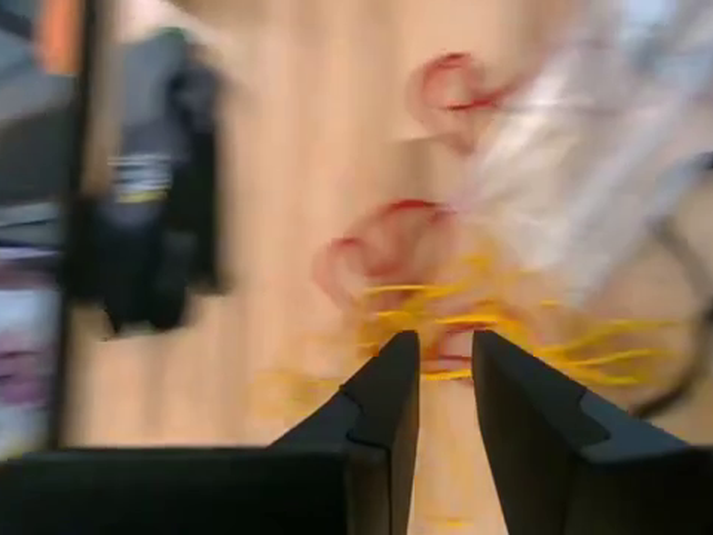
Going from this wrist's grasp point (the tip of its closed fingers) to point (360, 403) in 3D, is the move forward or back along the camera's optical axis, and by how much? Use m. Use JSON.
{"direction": "back", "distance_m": 0.039}

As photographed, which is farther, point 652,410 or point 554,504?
point 652,410

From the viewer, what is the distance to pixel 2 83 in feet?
8.090

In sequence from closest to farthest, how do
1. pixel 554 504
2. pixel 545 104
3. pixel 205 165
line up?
pixel 554 504 < pixel 545 104 < pixel 205 165

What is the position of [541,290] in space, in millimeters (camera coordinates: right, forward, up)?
(85, 213, -10)

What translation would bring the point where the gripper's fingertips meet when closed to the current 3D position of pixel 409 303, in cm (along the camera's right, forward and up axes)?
(0.7, 14.5, 0.1)

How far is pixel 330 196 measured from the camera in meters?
0.293

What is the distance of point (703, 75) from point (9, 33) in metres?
2.332

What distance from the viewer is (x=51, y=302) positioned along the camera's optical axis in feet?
1.422

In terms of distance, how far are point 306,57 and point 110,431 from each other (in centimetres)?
32.5

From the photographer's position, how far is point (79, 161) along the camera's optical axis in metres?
0.448

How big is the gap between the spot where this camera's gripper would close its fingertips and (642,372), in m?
0.125

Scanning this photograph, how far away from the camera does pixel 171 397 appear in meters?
0.362

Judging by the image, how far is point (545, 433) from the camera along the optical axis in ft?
0.204

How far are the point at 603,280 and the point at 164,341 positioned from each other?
1.011ft

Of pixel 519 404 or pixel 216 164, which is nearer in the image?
pixel 519 404

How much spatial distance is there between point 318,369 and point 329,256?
0.218 ft

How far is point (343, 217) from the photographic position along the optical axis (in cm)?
28.5

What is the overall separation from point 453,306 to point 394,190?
0.242ft

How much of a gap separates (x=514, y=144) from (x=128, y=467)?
0.226m

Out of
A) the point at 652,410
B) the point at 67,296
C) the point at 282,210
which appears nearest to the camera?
the point at 652,410

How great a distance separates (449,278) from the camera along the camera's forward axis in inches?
9.48

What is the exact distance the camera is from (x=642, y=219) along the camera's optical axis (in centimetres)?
19.2

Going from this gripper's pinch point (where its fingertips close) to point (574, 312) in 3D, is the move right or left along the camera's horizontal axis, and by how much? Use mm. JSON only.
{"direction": "right", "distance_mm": 75}

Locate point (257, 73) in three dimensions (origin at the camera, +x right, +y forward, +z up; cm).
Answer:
(-6.7, 34.2, 13.4)

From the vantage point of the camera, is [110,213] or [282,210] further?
[110,213]

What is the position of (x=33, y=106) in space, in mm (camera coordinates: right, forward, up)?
(-1566, 2510, 787)
